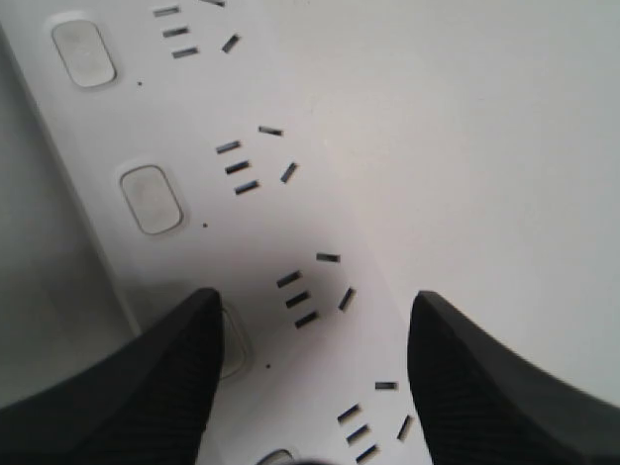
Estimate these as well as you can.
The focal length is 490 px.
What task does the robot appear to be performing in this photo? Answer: Pressing a power strip switch
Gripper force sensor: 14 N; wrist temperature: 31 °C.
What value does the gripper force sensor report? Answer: 14 N
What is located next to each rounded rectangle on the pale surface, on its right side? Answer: A group of dark slots
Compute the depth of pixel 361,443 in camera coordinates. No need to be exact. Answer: It's about 14 cm away.
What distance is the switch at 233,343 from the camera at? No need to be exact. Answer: It's roughly 13 cm from the lens.
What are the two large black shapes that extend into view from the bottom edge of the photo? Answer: Gripper fingers
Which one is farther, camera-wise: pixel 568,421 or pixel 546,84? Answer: Pixel 546,84, by depth.
